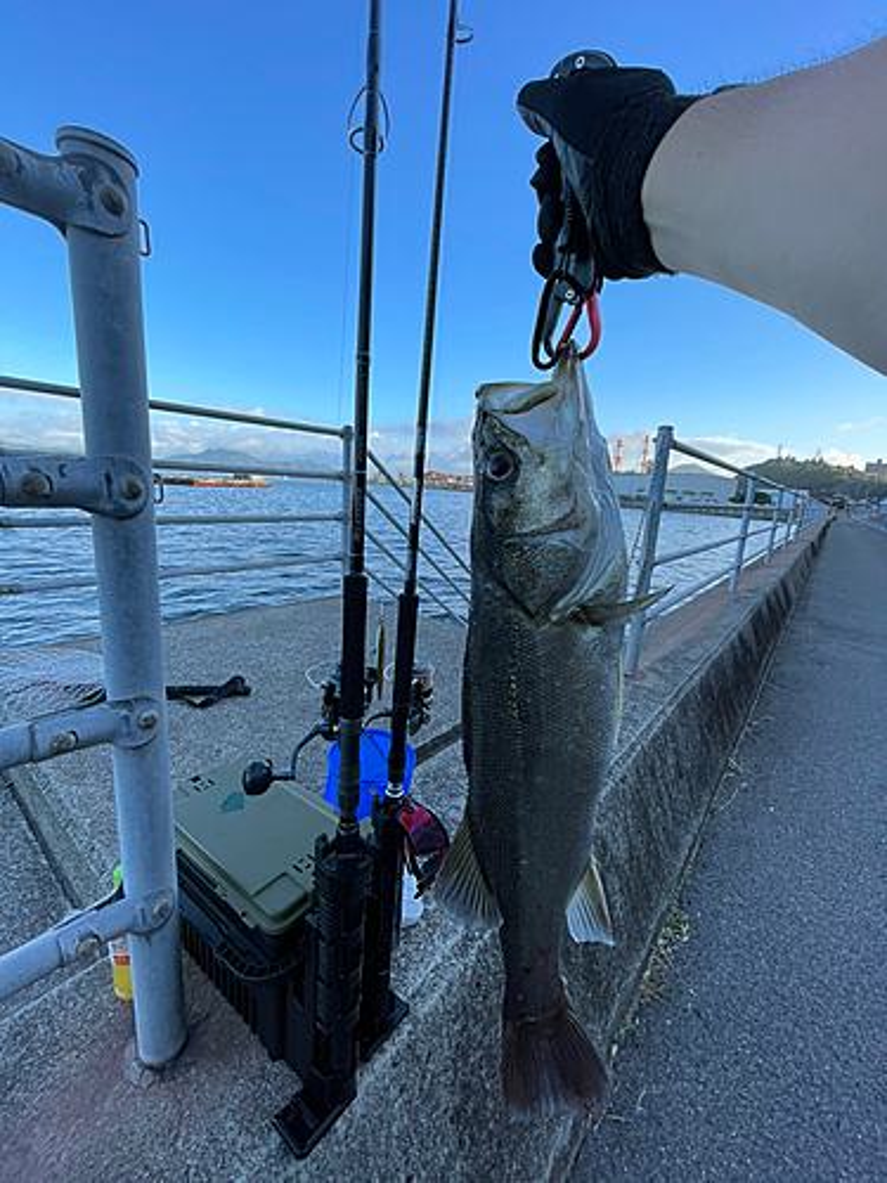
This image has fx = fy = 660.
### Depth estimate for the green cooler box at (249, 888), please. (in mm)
It's 776 millimeters away.

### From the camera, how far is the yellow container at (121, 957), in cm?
79.3 centimeters or so.

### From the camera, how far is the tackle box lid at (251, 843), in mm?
Looks like 855 millimeters.

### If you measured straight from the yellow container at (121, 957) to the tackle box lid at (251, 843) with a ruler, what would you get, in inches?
About 7.4 inches apart.

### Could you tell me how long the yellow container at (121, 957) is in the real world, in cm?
16.5 centimeters end to end.

